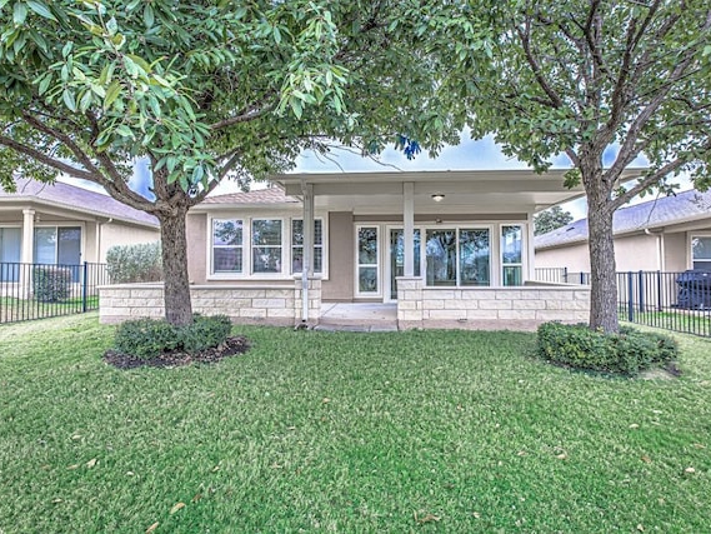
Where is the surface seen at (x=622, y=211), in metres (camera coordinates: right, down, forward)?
(12.63, -2.60, 17.38)

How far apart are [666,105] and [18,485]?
8548mm

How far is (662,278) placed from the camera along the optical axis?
41.2 feet

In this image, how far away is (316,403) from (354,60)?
163 inches

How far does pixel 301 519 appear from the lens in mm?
2252

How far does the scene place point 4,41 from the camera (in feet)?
8.05

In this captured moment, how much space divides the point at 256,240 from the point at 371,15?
8.12 meters

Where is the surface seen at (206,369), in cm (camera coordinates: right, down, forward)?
(-190, 131, 468)

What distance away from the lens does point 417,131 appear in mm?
4564

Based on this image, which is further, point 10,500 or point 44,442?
point 44,442

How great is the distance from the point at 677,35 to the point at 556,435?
5282 millimetres

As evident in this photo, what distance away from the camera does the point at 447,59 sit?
3849 millimetres

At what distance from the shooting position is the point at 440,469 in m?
2.74

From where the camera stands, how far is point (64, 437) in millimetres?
3121

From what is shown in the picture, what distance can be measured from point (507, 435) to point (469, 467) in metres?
0.64

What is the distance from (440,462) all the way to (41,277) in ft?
43.8

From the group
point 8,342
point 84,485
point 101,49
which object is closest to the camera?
point 101,49

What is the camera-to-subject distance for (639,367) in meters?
4.59

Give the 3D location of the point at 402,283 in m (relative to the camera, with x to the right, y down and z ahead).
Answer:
(0.96, 0.33, 7.41)

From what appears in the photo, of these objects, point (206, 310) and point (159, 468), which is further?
point (206, 310)

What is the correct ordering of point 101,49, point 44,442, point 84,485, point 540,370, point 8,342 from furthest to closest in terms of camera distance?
point 8,342
point 540,370
point 44,442
point 84,485
point 101,49

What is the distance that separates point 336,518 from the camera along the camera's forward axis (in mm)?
2266

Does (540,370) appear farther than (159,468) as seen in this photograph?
Yes
